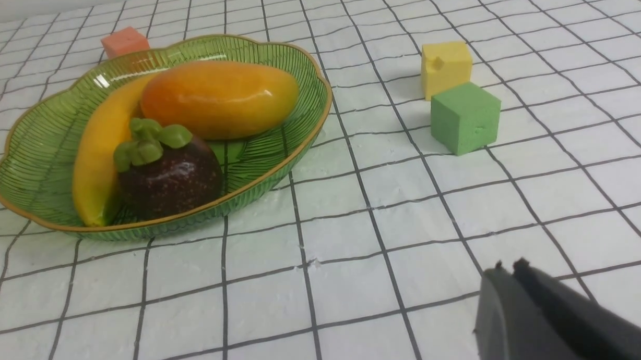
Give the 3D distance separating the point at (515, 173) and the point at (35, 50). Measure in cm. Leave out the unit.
58.7
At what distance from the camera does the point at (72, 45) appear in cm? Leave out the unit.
60.2
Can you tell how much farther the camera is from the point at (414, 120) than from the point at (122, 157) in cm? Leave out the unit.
8.3
